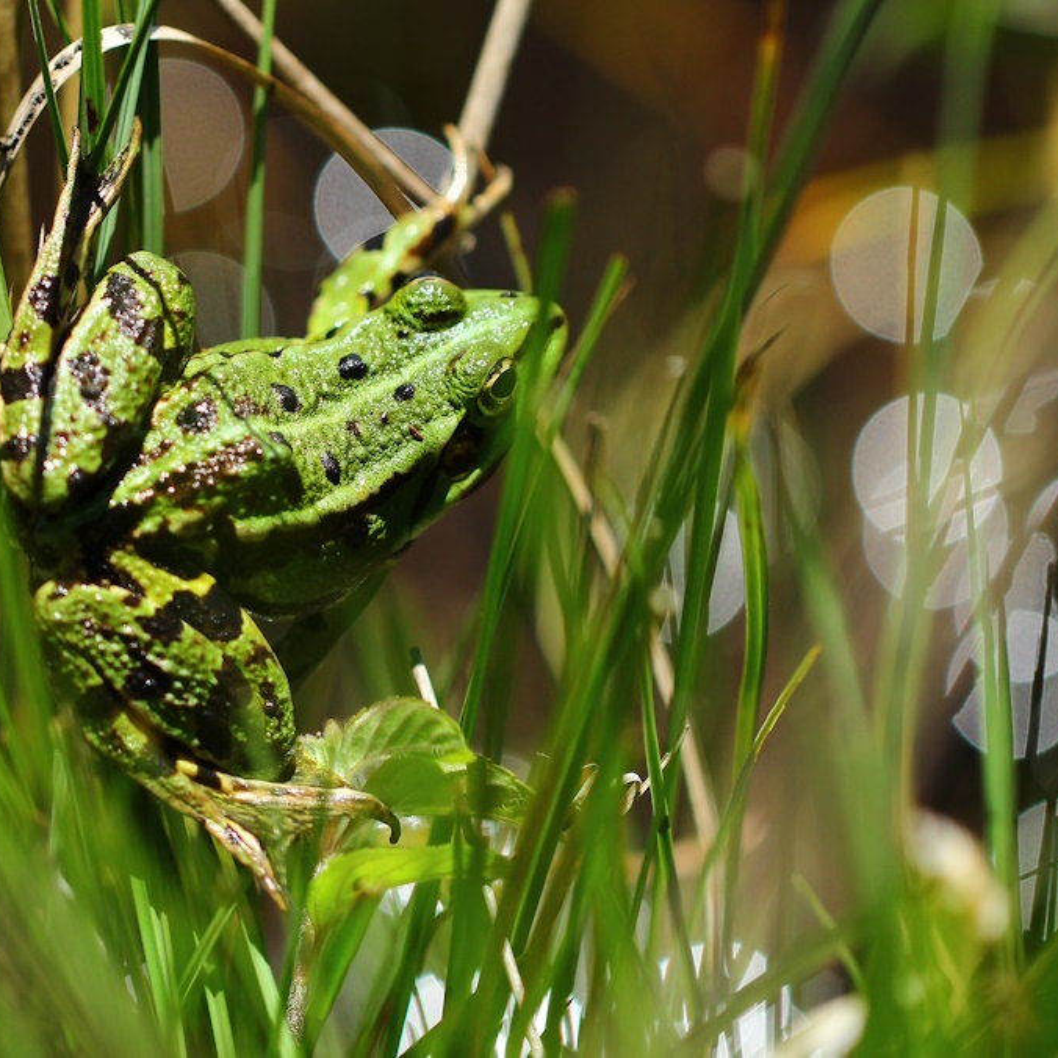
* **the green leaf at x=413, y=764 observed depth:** 5.5 inches
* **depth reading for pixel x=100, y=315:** 6.4 inches
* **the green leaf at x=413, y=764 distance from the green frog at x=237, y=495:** 1.7 inches
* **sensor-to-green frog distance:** 6.7 inches
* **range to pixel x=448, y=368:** 7.5 inches
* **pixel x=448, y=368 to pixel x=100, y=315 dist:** 1.8 inches
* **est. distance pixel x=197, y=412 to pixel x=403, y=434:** 1.0 inches
